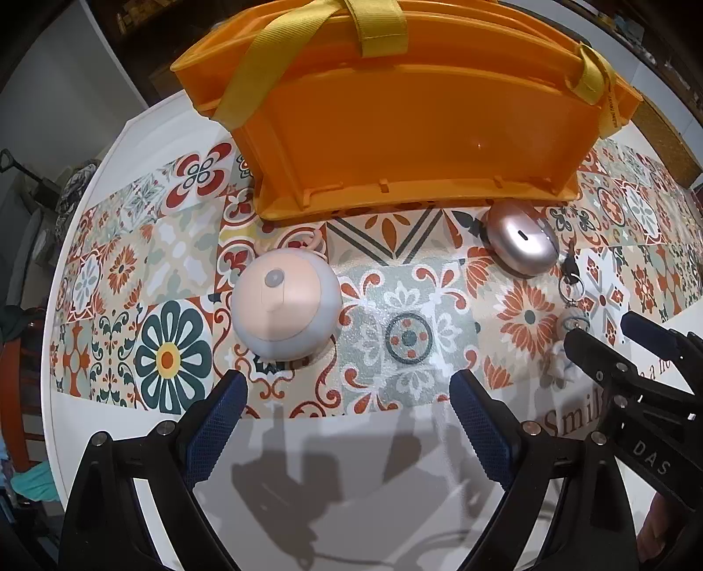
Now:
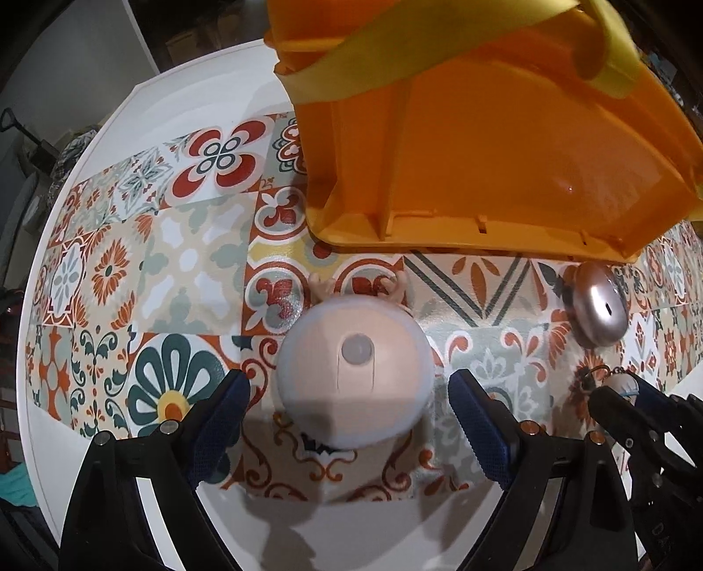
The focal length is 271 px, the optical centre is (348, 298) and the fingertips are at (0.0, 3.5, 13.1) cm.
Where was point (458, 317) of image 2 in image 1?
[370, 260]
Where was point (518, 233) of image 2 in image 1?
[421, 187]
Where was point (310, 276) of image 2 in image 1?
[259, 245]
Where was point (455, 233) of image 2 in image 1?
[361, 195]
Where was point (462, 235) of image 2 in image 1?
[366, 197]
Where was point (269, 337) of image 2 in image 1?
[232, 291]
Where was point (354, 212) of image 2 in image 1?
[285, 196]
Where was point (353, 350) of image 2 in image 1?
[271, 278]
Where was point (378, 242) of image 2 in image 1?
[300, 212]
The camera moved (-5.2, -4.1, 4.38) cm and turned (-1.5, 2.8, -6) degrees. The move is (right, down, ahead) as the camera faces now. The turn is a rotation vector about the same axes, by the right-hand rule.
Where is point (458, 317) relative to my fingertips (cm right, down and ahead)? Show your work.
In image 1: (370, 260)
Lens distortion: small
Corrected for the turn = (370, 260) rotated by (1.5, -2.8, 6) degrees = (361, 255)
Disparity in x = 361 - 458 = -97 px
Pixels from centre = 361 - 348 = 13 px
Depth = (focal length × move right - pixels from centre × move ahead) / disparity = (271 × (-5.2) - 13 × 4.38) / (-97) = (-1409.2 - 56.94) / (-97) = -1466.14 / (-97) = 15.1 cm
Right of the camera ≈ 6.6 cm
Down from the camera ≈ 1.1 cm
Offset = (right, down, depth) - fingertips = (6.6, 1.1, 15.1) - (0.0, 3.5, 13.1) = (6.6, -2.4, 2.0) cm
Between the fingers? no
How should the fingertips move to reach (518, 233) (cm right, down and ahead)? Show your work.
In image 1: (421, 187)
Lens distortion: too large to triangulate
Depth ≈ 14.0 cm
Right of the camera ≈ 10.6 cm
Down from the camera ≈ -4.1 cm
Offset = (right, down, depth) - fingertips = (10.6, -4.1, 14.0) - (0.0, 3.5, 13.1) = (10.6, -7.6, 0.9) cm
Between the fingers? no
